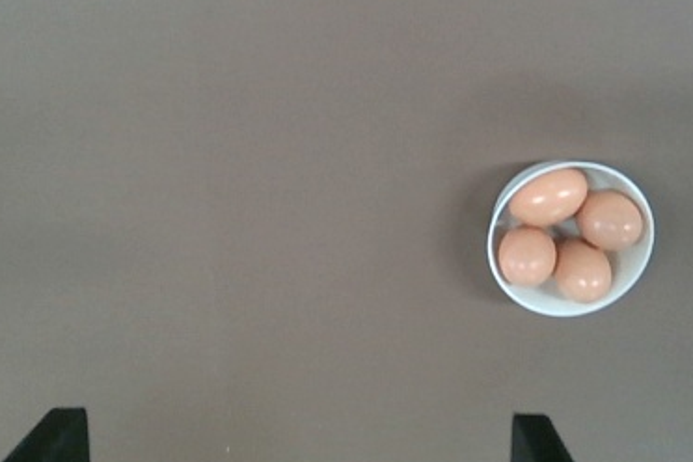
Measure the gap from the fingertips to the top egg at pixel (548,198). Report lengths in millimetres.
377
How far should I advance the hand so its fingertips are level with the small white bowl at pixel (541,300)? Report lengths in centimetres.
35.5
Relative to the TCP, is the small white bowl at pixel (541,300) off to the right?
Yes.
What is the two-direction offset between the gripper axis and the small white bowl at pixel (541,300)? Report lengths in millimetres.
152 to the right and 82 down
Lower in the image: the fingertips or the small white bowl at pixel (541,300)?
The fingertips.
